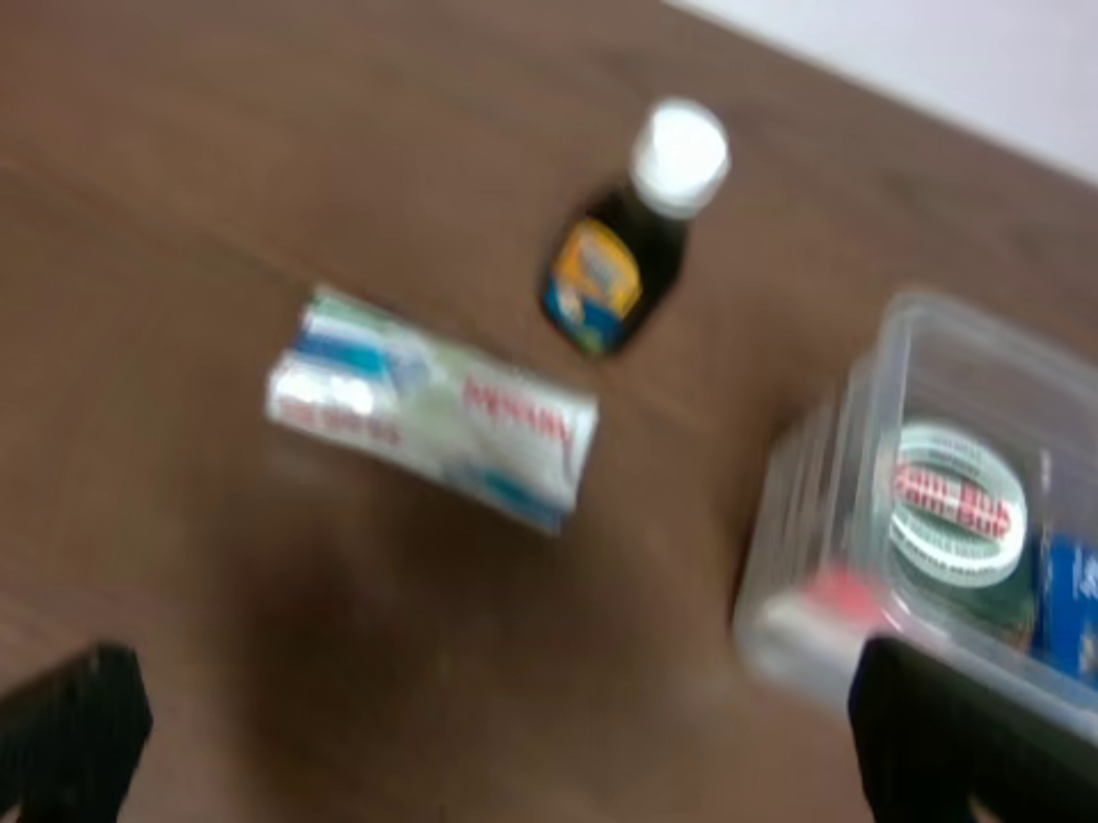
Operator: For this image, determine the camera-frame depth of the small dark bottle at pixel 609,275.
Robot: 30.5 cm.
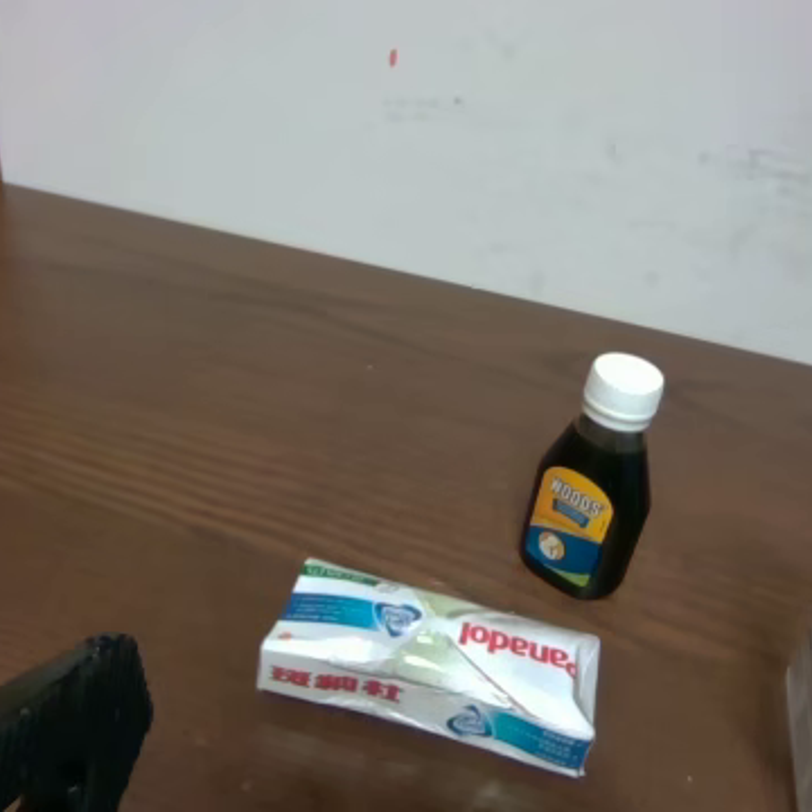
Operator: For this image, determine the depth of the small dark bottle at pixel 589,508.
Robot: 31.5 cm.
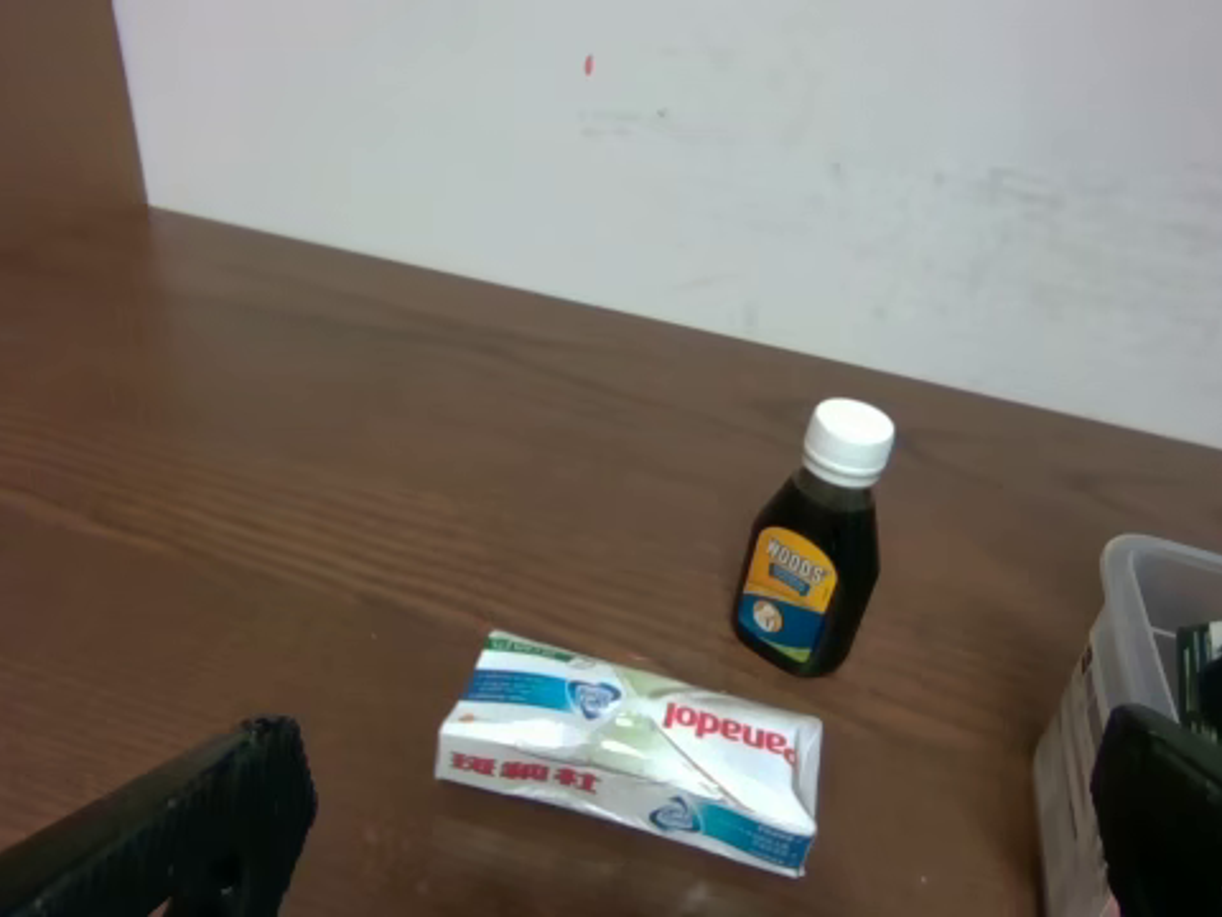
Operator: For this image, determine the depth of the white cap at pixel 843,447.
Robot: 29.0 cm.
